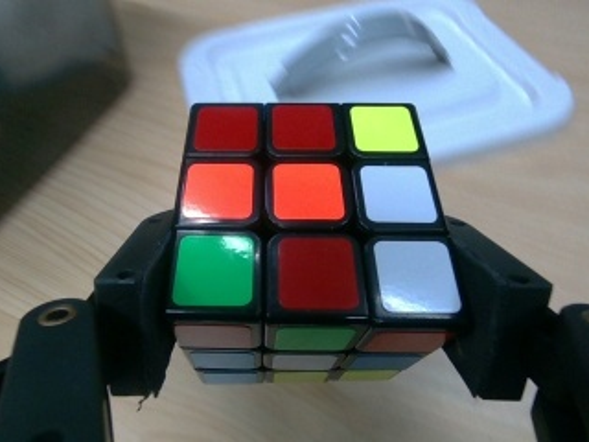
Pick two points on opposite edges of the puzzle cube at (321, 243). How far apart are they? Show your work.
Physical span ~ 5.5 cm
Endpoints: (175, 243), (450, 243)
Apparent span = 450 - 175 = 275 px
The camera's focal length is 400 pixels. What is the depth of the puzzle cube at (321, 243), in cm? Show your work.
Distance from the camera = focal length * physical span / apparent span = 400 * 5.5 / 275 = 8.0 cm
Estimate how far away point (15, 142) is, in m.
0.274
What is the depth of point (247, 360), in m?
0.093
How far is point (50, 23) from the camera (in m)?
0.219
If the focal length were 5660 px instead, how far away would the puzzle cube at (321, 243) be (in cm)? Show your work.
Distance from the camera = focal length * physical span / apparent span = 5660 * 5.5 / 275 = 113.2 cm
